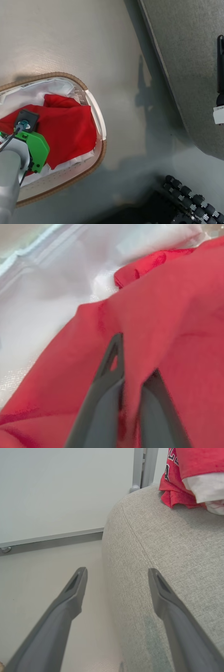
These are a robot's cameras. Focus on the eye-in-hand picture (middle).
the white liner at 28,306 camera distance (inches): 5.7
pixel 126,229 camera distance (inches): 5.7
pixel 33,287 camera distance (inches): 5.4
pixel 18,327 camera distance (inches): 5.8
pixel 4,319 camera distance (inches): 5.4
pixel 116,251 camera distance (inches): 6.2
